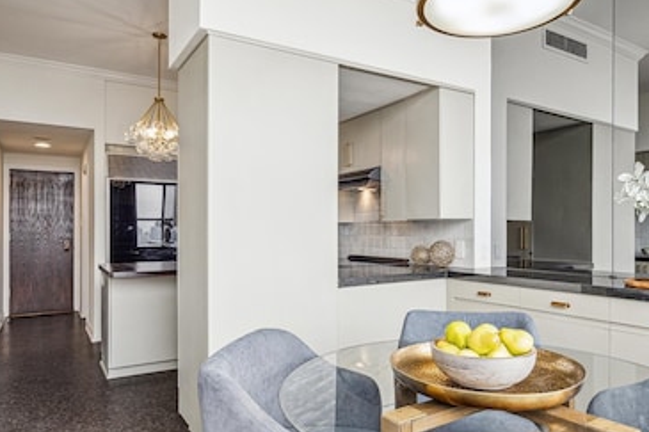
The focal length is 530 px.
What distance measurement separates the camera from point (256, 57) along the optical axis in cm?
297

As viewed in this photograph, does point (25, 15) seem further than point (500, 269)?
Yes

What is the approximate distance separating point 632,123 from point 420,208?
189 centimetres

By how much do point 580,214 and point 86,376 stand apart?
4.71 m

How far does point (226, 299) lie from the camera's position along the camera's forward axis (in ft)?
9.18

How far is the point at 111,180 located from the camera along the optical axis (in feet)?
20.2

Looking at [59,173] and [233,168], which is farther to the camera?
[59,173]

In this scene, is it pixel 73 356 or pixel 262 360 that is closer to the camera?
pixel 262 360

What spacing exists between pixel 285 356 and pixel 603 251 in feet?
13.6

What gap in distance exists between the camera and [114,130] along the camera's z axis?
241 inches

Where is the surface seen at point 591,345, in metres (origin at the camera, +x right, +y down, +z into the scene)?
(1.44, 0.70, 2.75)

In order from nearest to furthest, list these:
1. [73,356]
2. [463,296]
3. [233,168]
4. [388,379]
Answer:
[388,379] → [233,168] → [463,296] → [73,356]

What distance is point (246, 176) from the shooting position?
2901mm

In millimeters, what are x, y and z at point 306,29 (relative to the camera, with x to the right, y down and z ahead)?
(-94, -1058, 3146)

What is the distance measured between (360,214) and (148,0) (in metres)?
2.68

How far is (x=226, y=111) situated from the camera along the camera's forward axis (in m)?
2.86

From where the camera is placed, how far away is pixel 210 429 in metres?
1.37

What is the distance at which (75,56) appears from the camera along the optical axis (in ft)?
18.4

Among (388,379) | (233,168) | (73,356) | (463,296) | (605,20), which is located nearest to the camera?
(388,379)

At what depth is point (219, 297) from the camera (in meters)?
2.78

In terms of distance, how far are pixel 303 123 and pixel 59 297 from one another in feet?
21.1

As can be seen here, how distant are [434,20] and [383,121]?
2.69 metres

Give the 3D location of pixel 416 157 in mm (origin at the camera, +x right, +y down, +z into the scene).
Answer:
(728, -446, 4153)
